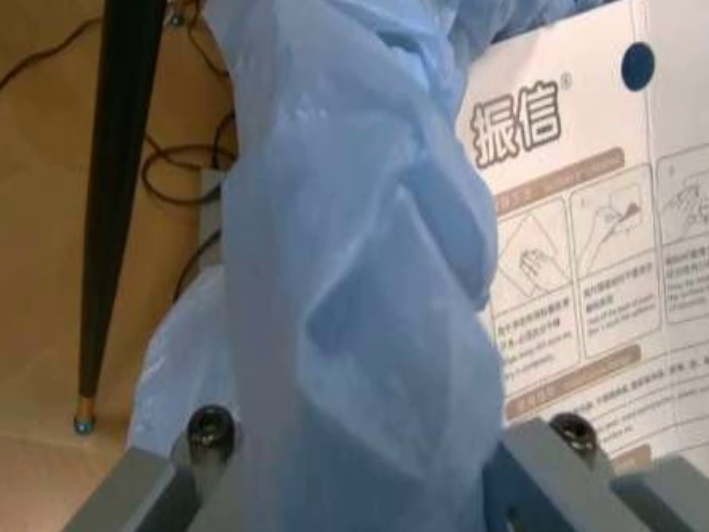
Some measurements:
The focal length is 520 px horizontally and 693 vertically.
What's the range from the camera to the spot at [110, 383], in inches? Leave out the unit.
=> 33.7
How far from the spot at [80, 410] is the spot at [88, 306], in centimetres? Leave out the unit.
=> 23.0
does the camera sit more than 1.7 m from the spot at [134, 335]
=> no
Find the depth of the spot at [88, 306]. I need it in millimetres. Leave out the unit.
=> 606
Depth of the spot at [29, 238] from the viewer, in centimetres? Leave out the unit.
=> 89.8
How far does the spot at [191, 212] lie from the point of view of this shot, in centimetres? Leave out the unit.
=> 103.8
